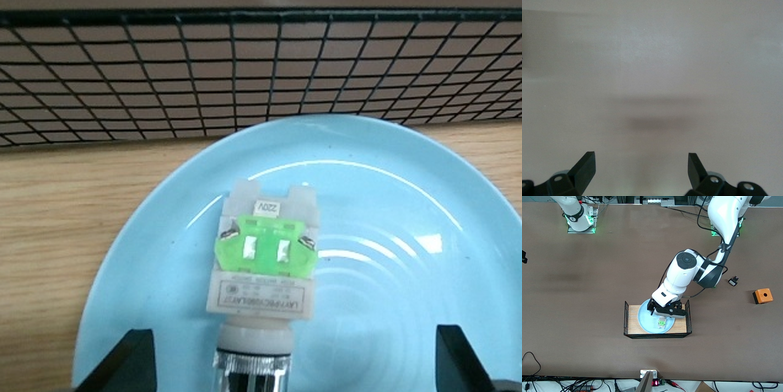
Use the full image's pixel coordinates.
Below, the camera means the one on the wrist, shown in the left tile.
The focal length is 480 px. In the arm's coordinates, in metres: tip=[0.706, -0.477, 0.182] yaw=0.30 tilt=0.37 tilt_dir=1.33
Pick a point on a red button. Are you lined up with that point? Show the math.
Red button: pixel (259, 289)
Where the gripper would land: (295, 334)
Gap right in the picture ≈ -0.014 m
Gap up in the picture ≈ 0.017 m
Picture right, in the arm's axes = (cos(yaw), sin(yaw)) = (cos(0.30), sin(0.30)) = (0.955, 0.296)
Picture up, in the arm's axes = (-sin(yaw), cos(yaw)) = (-0.296, 0.955)
Move = gap right * picture right + gap up * picture up = -0.014 * (0.955, 0.296) + 0.017 * (-0.296, 0.955) = (-0.018, 0.012) m
Goal = tip + move = (0.706, -0.477) + (-0.018, 0.012) = (0.688, -0.465) m
Distance to move = sqrt((-0.018)^2 + 0.012^2) = 0.022 m
Lined up (within 0.02 m)? 0.022 >= 0.02, so no
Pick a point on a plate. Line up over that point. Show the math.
Plate: pixel (435, 251)
Where the gripper would land: (295, 334)
Gap right in the picture ≈ 0.064 m
Gap up in the picture ≈ 0.030 m
Picture right, in the arm's axes = (cos(yaw), sin(yaw)) = (cos(0.30), sin(0.30)) = (0.955, 0.296)
Picture up, in the arm's axes = (-sin(yaw), cos(yaw)) = (-0.296, 0.955)
Move = gap right * picture right + gap up * picture up = 0.064 * (0.955, 0.296) + 0.030 * (-0.296, 0.955) = (0.052, 0.048) m
Goal = tip + move = (0.706, -0.477) + (0.052, 0.048) = (0.758, -0.429) m
Distance to move = sqrt(0.052^2 + 0.048^2) = 0.071 m
Already lined up (within 0.02 m)? 0.071 >= 0.02, so no
